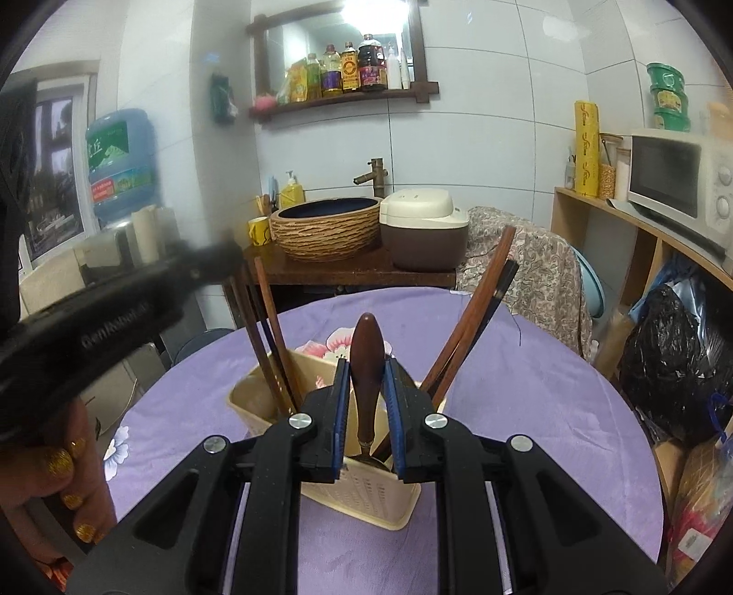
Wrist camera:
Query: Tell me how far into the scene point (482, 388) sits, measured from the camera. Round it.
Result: 14 in.
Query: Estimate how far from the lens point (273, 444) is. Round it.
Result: 3 in.
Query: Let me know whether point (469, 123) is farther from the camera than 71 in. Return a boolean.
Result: False
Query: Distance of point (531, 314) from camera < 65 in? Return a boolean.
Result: True
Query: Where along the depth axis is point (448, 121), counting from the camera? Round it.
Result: 36 in.
